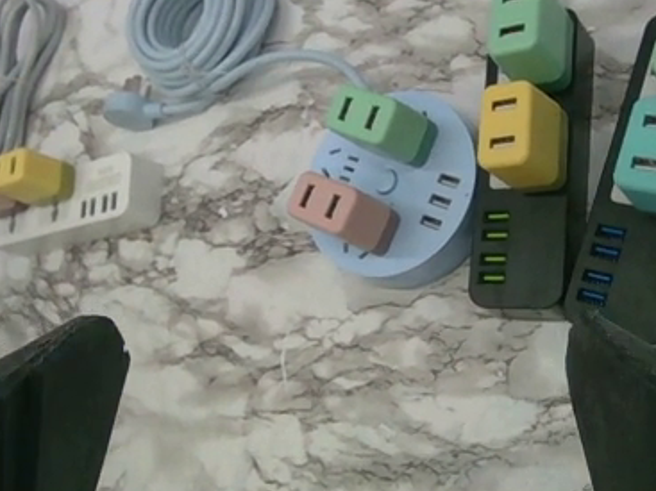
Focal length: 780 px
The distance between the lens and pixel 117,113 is 573 millimeters.
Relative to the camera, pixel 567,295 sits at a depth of 358 millimeters.
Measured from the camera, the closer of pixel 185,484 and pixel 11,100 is pixel 185,484.
